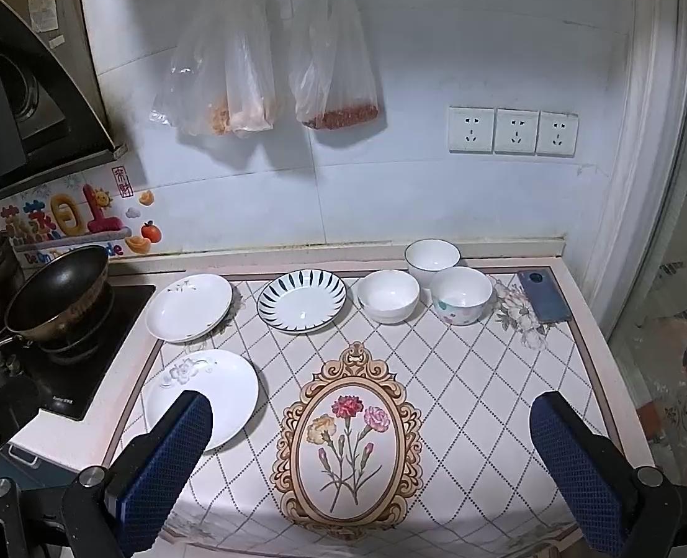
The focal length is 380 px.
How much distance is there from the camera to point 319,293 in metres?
0.81

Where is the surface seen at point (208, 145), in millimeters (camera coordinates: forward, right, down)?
(731, -285, -277)

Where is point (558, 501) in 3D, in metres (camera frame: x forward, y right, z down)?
(0.399, 0.289, 0.308)

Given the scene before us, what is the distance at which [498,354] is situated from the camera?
624 millimetres

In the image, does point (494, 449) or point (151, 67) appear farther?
point (151, 67)

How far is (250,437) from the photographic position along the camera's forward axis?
554mm

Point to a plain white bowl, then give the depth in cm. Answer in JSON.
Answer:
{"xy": [388, 294], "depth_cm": 74.5}

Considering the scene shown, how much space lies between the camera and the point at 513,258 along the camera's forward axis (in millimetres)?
825

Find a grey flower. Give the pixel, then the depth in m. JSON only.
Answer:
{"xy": [180, 371], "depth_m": 0.654}

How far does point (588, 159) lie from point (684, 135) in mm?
236

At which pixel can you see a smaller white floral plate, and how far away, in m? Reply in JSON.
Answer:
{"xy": [188, 307], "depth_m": 0.823}

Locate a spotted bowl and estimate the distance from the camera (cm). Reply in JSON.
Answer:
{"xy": [459, 294], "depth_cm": 73.2}

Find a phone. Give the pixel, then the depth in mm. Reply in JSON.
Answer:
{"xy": [543, 294], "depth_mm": 721}

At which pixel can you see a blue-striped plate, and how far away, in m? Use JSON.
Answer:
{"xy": [303, 300], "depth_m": 0.797}

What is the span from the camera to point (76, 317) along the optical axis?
65.3cm

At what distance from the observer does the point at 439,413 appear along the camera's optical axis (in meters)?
0.55

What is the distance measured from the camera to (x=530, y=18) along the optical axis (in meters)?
0.50

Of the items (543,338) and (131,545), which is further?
(543,338)

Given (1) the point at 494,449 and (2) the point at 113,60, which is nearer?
(1) the point at 494,449

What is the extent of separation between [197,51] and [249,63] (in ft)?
0.34

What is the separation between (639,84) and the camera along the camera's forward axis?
45.6cm

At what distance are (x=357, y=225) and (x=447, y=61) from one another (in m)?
0.40

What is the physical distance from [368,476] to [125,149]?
2.561ft
